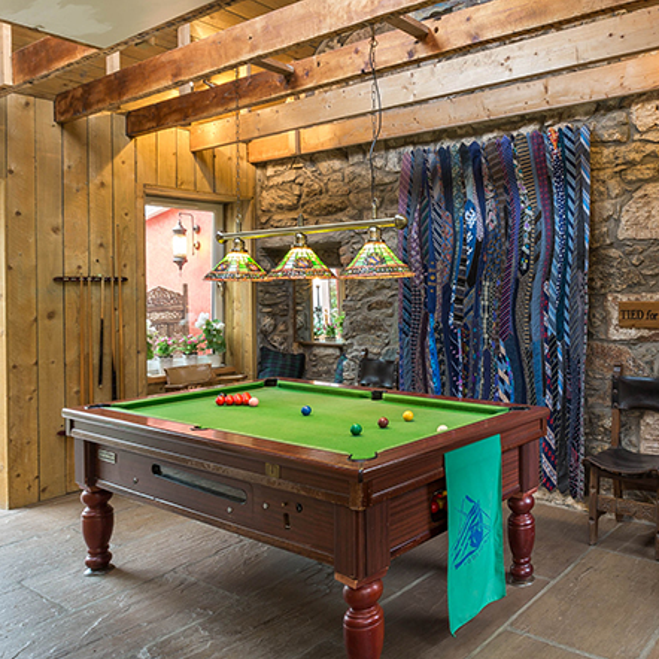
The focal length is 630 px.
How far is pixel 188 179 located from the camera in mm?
5325

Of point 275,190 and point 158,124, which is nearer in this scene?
point 158,124

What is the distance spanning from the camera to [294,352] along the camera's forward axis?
5.68m

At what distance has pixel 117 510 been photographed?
4.25m

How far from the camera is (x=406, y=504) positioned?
7.57 ft

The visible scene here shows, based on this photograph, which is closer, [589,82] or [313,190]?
[589,82]

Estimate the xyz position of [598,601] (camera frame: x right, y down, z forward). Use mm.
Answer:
(1203, 1211, 2825)

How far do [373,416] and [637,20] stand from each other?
7.94 ft

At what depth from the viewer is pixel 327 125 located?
5.03 metres

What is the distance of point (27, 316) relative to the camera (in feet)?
14.3

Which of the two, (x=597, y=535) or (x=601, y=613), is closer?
(x=601, y=613)

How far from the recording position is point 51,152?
446 cm

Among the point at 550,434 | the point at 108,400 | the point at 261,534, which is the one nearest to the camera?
the point at 261,534

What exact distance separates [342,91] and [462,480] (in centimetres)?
309

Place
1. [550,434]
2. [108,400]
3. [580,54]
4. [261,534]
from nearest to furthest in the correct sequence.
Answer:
[261,534] < [580,54] < [550,434] < [108,400]

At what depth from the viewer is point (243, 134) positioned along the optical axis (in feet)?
16.7

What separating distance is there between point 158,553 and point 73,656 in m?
0.98

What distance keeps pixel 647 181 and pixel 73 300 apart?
3862 millimetres

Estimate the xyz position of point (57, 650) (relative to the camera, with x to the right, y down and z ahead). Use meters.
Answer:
(-1.05, 1.24, 2.63)

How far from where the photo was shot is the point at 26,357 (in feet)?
14.3

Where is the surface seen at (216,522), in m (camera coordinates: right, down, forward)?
(-0.45, 0.77, 2.63)

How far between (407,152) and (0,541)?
11.7ft

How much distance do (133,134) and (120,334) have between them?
4.97 feet
